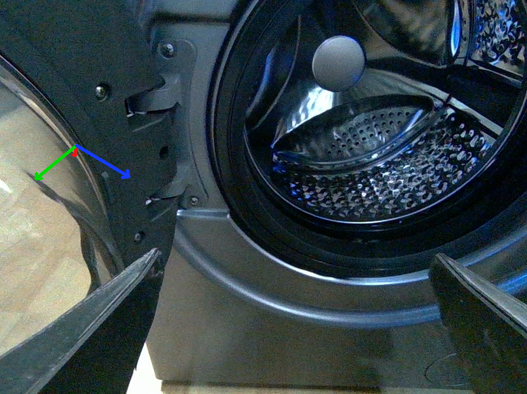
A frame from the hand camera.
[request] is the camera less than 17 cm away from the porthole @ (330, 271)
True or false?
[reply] False
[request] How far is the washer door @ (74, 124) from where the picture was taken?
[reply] Around 19.1 cm
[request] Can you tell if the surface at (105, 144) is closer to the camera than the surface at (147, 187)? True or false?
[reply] True
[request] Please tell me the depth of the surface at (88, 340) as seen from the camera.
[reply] Around 6.5 cm
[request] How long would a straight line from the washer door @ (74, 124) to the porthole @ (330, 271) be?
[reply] Around 33.4 cm
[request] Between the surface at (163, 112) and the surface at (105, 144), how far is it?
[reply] Around 7.0 cm
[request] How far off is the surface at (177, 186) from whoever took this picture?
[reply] Around 31.6 cm
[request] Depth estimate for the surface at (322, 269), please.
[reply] Around 42.1 cm
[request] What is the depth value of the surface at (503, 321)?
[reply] Around 7.1 cm
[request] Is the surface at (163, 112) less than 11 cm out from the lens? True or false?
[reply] False
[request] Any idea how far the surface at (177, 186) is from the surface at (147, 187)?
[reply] Around 4.9 cm
